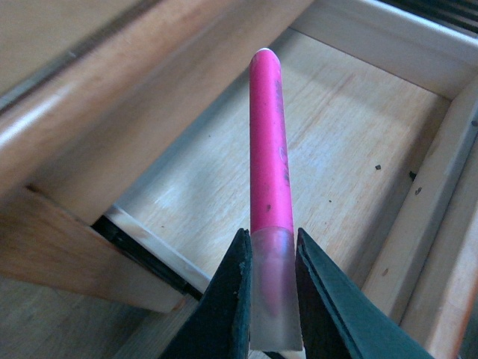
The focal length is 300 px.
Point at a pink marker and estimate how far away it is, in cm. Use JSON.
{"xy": [274, 310], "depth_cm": 8.8}
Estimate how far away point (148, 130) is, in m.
0.16
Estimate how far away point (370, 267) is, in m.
0.26
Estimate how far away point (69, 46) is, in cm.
10.7
